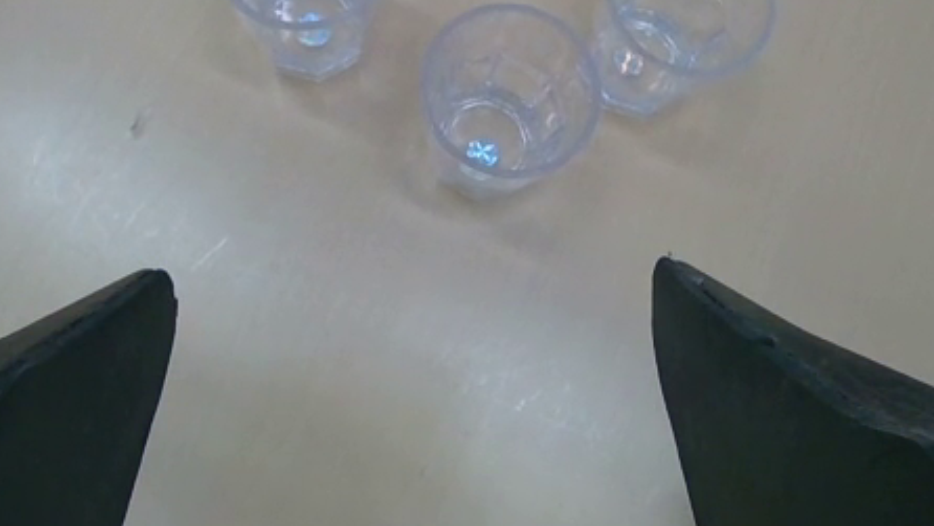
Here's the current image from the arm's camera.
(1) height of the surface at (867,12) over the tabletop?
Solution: The surface at (867,12) is 0 millimetres above the tabletop.
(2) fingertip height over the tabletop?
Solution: To bring its tips level with the tabletop, the hand must descend 183 millimetres.
